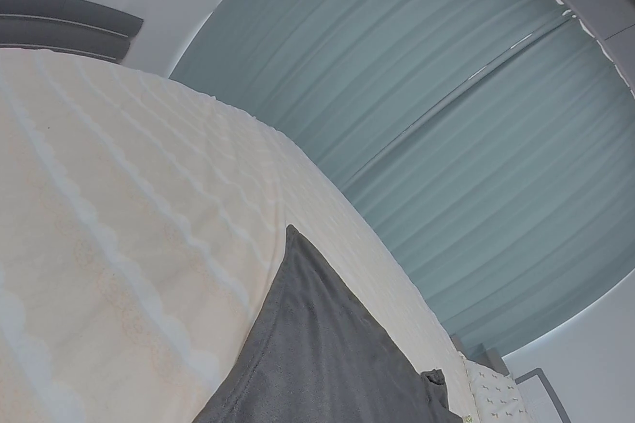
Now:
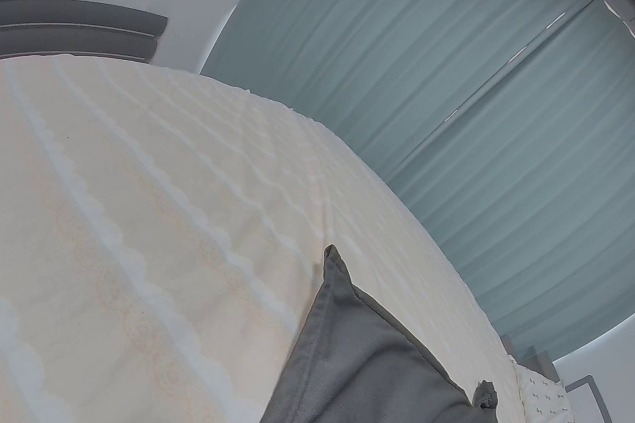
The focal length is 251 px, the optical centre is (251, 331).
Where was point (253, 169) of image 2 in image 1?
[213, 169]
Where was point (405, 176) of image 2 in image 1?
[363, 183]
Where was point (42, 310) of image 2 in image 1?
[26, 267]
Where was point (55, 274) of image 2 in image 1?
[38, 240]
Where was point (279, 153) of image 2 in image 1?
[239, 157]
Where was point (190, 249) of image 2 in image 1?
[155, 229]
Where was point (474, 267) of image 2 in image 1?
[423, 271]
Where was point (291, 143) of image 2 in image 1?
[251, 149]
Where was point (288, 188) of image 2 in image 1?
[244, 188]
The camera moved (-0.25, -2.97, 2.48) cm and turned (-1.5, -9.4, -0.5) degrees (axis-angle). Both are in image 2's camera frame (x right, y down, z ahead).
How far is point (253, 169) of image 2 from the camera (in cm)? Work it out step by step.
Match in image 1: (213, 169)
Lens distortion: too large to triangulate
Estimated depth ≈ 29.4 cm
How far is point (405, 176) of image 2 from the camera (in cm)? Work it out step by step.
Match in image 1: (363, 183)
Lens distortion: too large to triangulate
Estimated depth ≈ 115.9 cm
